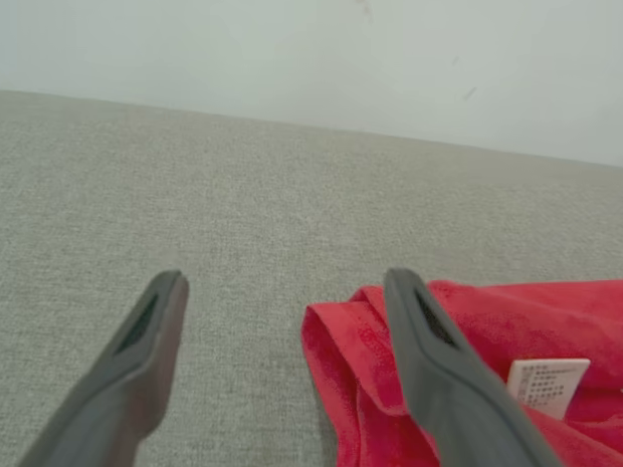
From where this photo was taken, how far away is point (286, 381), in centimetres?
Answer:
19.3 cm
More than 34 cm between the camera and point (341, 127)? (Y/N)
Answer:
Y
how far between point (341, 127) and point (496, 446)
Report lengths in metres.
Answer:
0.586 m
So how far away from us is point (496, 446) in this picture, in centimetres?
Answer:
6.6 cm
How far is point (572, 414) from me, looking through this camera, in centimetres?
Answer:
20.2 cm
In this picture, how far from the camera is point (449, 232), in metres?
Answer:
0.298 m
